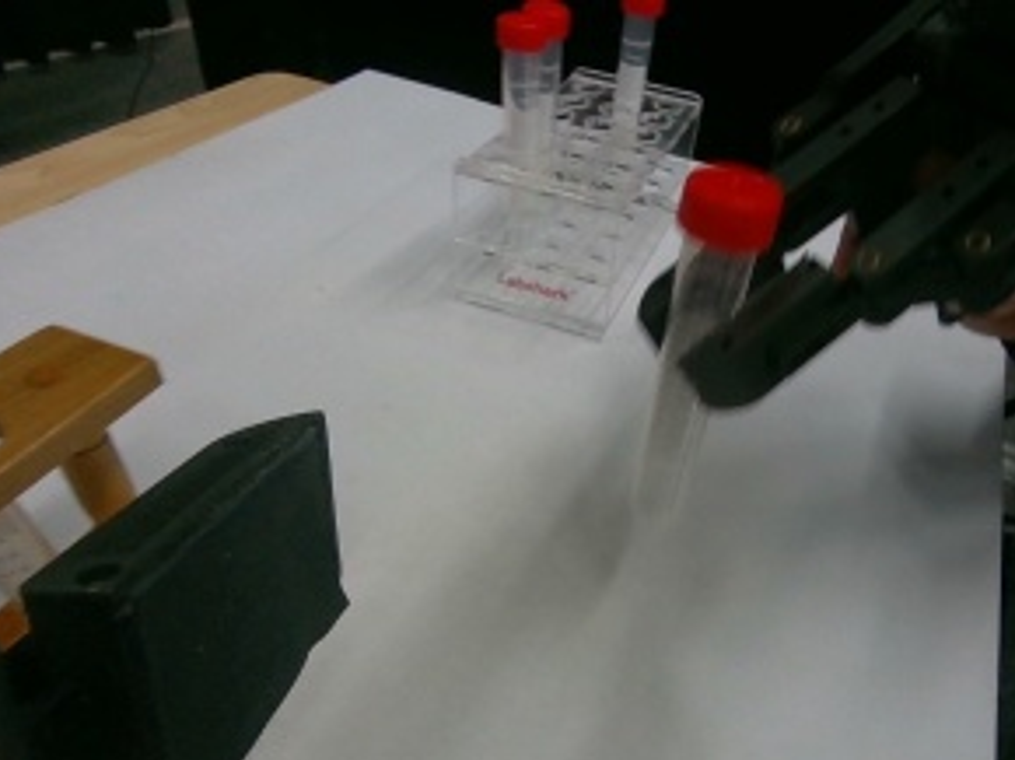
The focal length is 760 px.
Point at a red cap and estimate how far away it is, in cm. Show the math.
Position in the image: (729, 208)
Opposite edges: (680, 208), (782, 208)
Size in pixels = 782 - 680 = 102 px
Actual size ~ 2.1 cm
Distance = focal length * actual size / size in pixels = 760 * 2.1 / 102 = 15.6 cm
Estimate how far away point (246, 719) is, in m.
0.075
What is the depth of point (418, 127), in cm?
53.8
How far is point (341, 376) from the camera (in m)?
0.336
